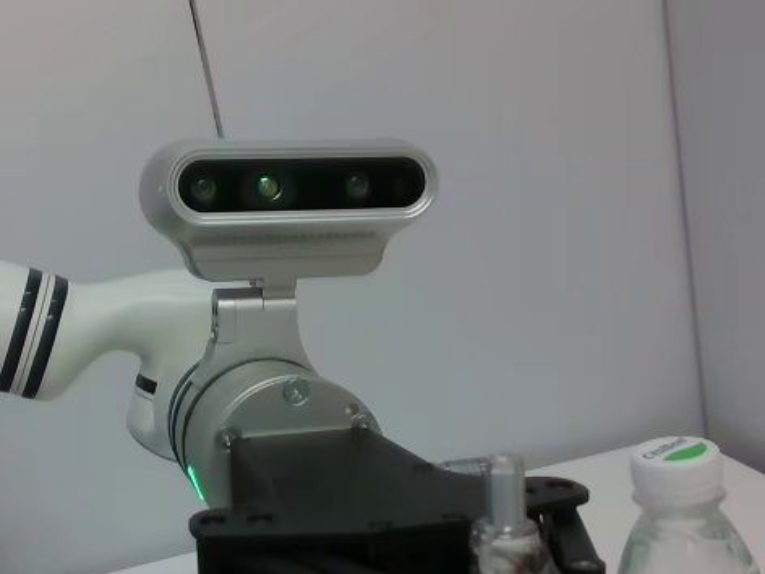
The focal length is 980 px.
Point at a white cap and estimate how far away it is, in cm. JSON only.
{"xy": [676, 471], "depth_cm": 36.5}
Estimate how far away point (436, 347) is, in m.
0.84
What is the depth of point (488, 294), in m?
0.83
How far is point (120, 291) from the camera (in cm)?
43.6
